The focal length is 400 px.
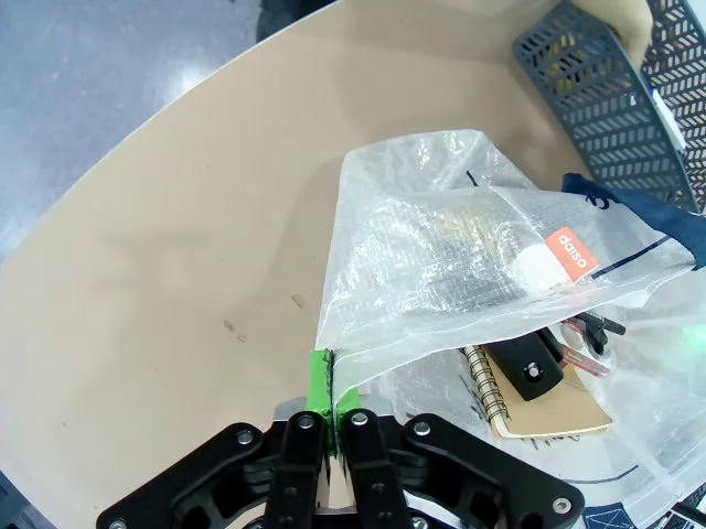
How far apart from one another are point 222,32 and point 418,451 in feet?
4.309

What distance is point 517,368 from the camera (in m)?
0.257

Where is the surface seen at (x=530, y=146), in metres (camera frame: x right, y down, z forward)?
(0.174, -0.122, 0.356)

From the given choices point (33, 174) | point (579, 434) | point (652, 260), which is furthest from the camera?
point (33, 174)

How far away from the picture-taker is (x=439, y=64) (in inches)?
12.90

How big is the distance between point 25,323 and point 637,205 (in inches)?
19.69

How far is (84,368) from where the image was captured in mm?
280

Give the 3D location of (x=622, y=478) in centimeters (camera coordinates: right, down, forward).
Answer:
(19.2, 14.9, 21.1)

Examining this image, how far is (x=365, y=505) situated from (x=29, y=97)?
152.1cm

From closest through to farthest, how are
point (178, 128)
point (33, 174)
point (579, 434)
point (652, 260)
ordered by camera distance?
point (652, 260), point (579, 434), point (178, 128), point (33, 174)

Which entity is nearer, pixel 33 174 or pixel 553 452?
pixel 553 452

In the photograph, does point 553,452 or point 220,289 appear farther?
point 220,289

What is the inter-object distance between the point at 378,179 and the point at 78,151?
115.1 centimetres

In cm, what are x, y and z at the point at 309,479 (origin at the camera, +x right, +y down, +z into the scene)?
(-1.0, 4.6, 7.9)

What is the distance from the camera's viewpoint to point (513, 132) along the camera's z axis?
1.148 feet

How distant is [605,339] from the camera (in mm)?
294

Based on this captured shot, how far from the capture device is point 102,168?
27.3 centimetres

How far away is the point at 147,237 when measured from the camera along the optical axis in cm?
28.7

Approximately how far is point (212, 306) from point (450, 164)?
0.222 meters

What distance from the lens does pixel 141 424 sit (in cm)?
29.4

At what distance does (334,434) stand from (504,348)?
0.188 meters

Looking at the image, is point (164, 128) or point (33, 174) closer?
point (164, 128)

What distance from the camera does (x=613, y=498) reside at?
19.5 cm
